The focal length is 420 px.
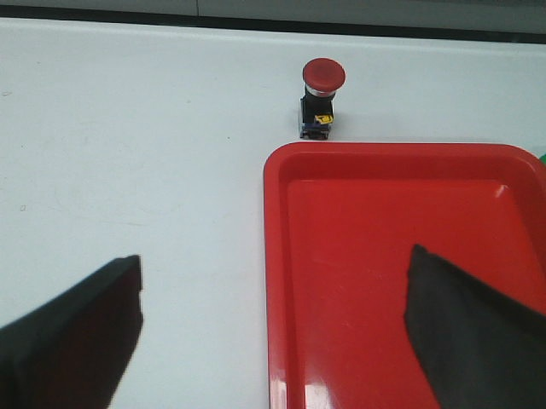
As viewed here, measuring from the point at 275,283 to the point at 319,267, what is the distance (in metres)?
0.057

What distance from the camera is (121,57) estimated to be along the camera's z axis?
1.549ft

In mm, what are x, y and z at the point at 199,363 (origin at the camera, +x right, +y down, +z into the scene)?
(-55, 132, 312)

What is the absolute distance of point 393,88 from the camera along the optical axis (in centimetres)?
47.4

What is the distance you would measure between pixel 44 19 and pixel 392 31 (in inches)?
16.51

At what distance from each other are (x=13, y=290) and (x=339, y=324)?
0.849ft

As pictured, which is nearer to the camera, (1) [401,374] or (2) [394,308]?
(1) [401,374]

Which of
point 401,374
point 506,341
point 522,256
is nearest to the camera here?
point 506,341

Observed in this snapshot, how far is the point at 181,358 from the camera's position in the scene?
31.3 cm

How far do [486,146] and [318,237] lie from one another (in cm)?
18.3

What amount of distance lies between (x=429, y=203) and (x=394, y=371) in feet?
0.513

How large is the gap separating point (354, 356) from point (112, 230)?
0.738ft

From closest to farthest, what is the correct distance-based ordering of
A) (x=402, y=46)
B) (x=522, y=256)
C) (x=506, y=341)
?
(x=506, y=341)
(x=522, y=256)
(x=402, y=46)

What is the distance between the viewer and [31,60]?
460 mm

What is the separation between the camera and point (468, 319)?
8.4 cm

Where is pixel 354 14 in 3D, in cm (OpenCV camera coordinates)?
(9.6, -20.4, 50.1)

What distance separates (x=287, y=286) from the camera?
1.086 feet

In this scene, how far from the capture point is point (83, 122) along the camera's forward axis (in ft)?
1.386

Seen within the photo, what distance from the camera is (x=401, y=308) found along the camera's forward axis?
0.341 metres

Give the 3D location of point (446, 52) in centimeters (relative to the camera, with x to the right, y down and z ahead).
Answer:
(20.9, -16.1, 51.0)

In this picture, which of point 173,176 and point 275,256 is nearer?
point 275,256

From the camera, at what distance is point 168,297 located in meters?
0.336

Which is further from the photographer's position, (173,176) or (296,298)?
(173,176)
